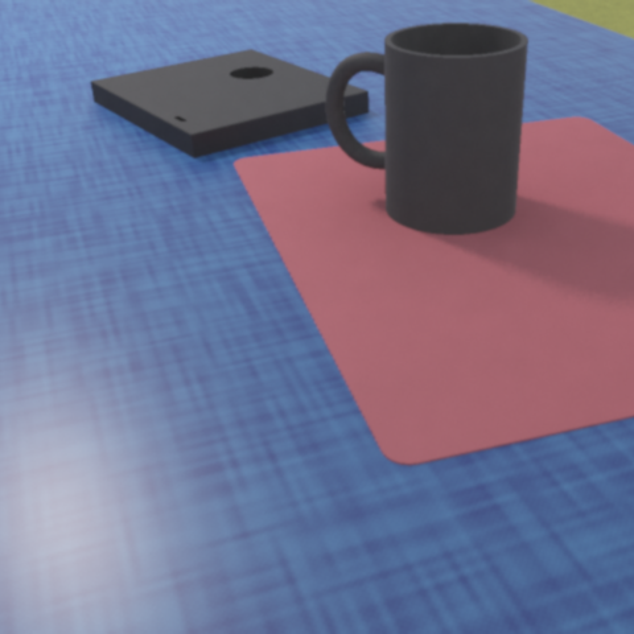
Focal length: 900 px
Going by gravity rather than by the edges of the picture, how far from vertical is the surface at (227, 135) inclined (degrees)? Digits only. 0
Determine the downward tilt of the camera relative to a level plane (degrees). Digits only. 30
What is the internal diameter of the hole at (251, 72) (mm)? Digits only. 32
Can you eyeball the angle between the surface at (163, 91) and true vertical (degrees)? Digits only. 90
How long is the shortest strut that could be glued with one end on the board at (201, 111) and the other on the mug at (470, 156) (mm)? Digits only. 98
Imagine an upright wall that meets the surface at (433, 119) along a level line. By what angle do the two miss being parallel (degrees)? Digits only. 0
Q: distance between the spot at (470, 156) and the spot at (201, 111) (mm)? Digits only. 225
